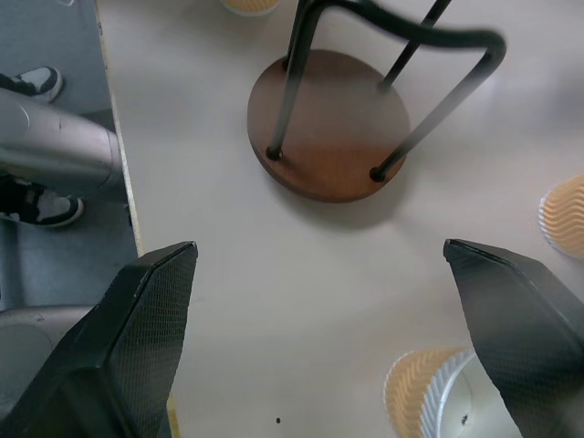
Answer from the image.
nearest to cam (the spot at x=373, y=185|the spot at x=50, y=215) - the spot at x=373, y=185
nearest to cam (the spot at x=251, y=51|the spot at x=372, y=382) - the spot at x=372, y=382
nearest to cam (the spot at x=348, y=222|the spot at x=23, y=203) - the spot at x=348, y=222
the spot at x=380, y=246 depth value - 244 mm
true distance the spot at x=372, y=382 to the spot at x=23, y=203 - 939 mm
